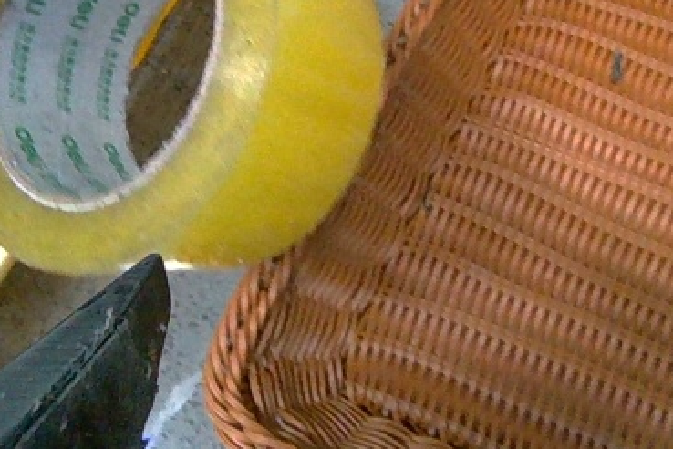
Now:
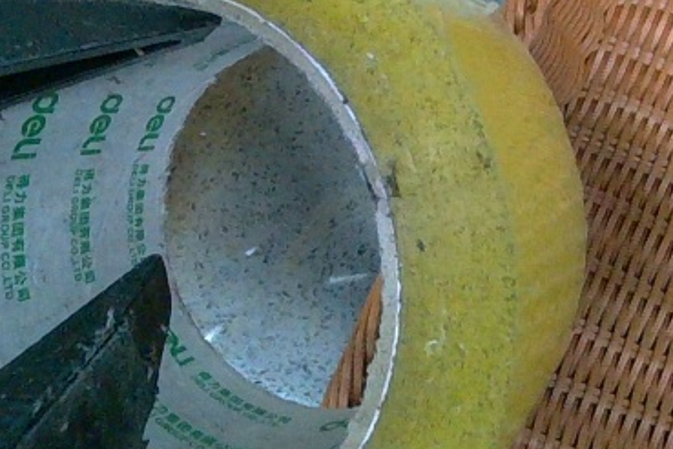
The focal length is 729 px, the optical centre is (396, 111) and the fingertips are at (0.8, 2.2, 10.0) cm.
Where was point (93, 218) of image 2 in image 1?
[74, 74]
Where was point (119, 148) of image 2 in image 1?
[97, 32]
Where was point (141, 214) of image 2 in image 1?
[109, 86]
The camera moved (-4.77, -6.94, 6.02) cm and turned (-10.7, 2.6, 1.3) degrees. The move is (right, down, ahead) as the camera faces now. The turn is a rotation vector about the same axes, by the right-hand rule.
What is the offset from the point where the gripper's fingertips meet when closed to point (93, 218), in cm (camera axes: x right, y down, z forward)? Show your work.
Match in image 1: (74, 74)
Lens distortion: small
Without the rotation = (74, 74) rotated by (10.7, -2.6, -1.3) degrees = (22, -60)
Disparity in y = -60 − 218 = -278 px
Pixels from centre = -60 − 111 = -171 px
Depth = (focal length × move down − pixels from centre × move ahead) / disparity = (729 × (-6.94) − (-171) × 6.02) / (-278) = (-5059.26 − (-1029.42)) / (-278) = -4029.84 / (-278) = 14.5 cm
Right of the camera = (x − centre x) × depth / focal length = (93 − 396) × 14.5 / 729 = -6.0 cm
Down from the camera = (y − centre y) × depth / focal length = (218 − 111) × 14.5 / 729 = 2.1 cm
Offset = (right, down, depth) − fingertips = (-6.0, 2.1, 14.5) − (0.8, 2.2, 10.0) = (-6.8, -0.1, 4.5) cm
Between the fingers? no
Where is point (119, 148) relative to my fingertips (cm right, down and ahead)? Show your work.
Match in image 1: (97, 32)
Lens distortion: small
Without the rotation = (97, 32) rotated by (10.7, -2.6, -1.3) degrees = (42, -106)
Disparity in y = -106 − 148 = -254 px
Pixels from centre = -106 − 111 = -217 px
Depth = (focal length × move down − pixels from centre × move ahead) / disparity = (729 × (-6.94) − (-217) × 6.02) / (-254) = (-5059.26 − (-1306.34)) / (-254) = -3752.92 / (-254) = 14.8 cm
Right of the camera = (x − centre x) × depth / focal length = (119 − 396) × 14.8 / 729 = -5.6 cm
Down from the camera = (y − centre y) × depth / focal length = (148 − 111) × 14.8 / 729 = 0.8 cm
Offset = (right, down, depth) − fingertips = (-5.6, 0.8, 14.8) − (0.8, 2.2, 10.0) = (-6.4, -1.4, 4.8) cm
Between the fingers? no
